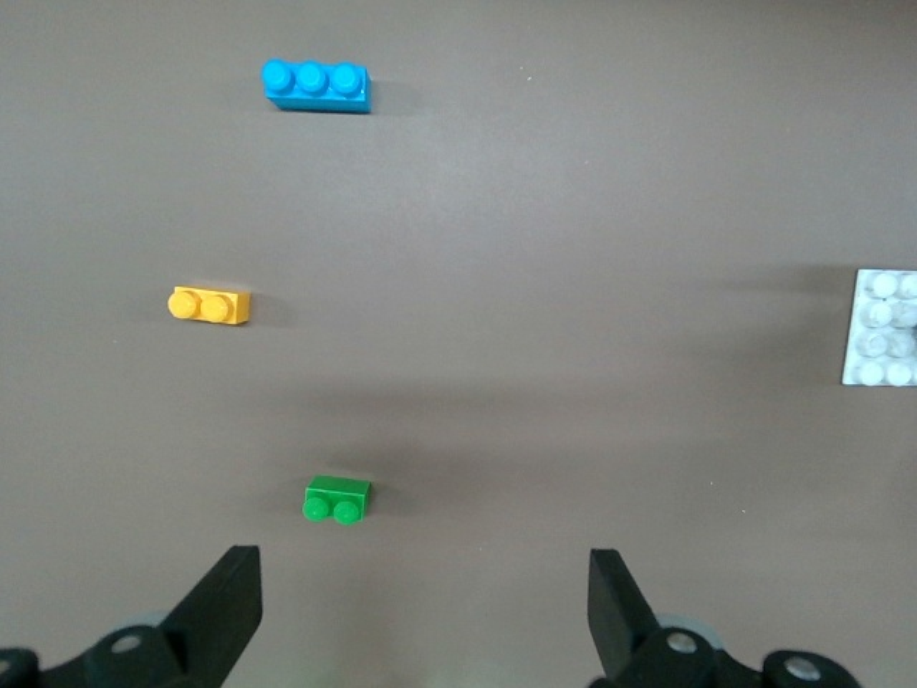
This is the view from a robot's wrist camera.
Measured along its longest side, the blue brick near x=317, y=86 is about 9.9cm.
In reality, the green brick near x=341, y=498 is 6.6cm wide.
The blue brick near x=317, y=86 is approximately 4.5cm in width.
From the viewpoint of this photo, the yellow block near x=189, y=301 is 54.0cm away.
